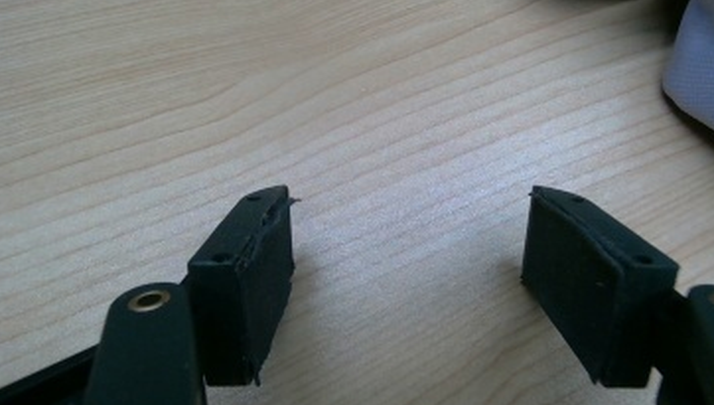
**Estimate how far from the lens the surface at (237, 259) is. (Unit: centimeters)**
Estimated at 6.7 centimeters.

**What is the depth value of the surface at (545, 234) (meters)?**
Estimated at 0.081 meters.

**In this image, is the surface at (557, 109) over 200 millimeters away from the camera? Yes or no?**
no

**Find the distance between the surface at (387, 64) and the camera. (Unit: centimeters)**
The depth is 14.3 centimeters.

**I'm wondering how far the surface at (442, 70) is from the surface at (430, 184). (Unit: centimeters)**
That's roughly 4.5 centimeters.

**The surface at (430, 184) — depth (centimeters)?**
Approximately 11.9 centimeters.

